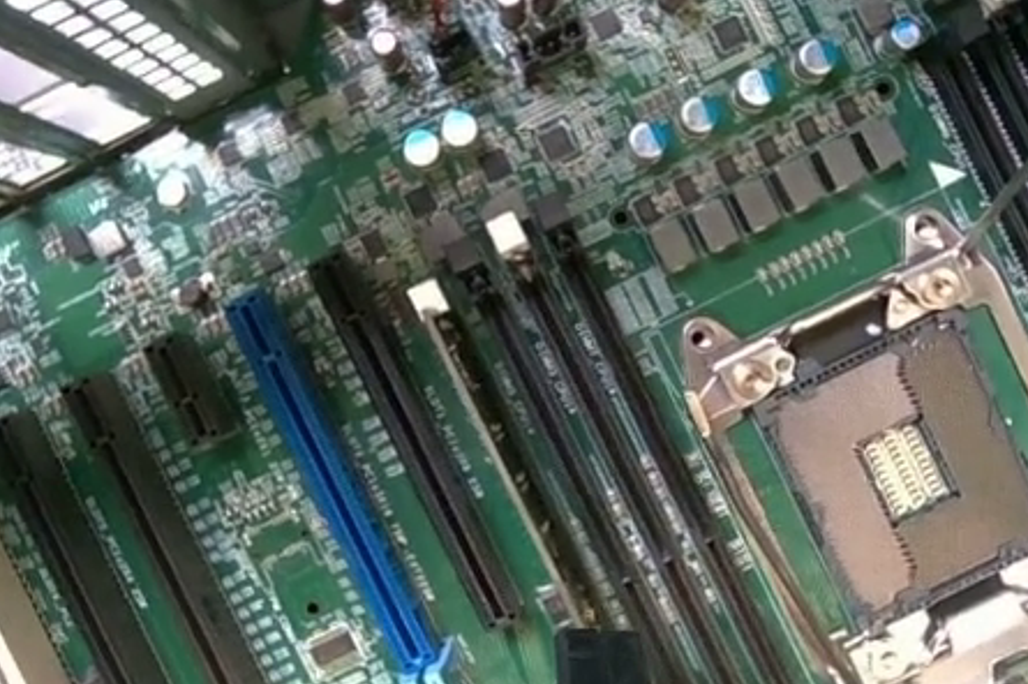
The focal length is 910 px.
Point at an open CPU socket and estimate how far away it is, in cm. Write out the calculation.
Pixel: (902, 474)
Edge pixels: (827, 308), (1001, 668)
Apparent size = √((1001 − 827)² + (668 − 308)²) = 400 px
True size ≈ 8.6 cm
Distance = focal length × true size / apparent size = 910 × 8.6 / 400 = 19.6 cm
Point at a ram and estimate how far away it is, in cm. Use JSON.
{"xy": [488, 451], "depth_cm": 20.7}
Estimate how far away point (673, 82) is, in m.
0.206
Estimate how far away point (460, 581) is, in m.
0.198
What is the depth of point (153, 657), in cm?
20.7
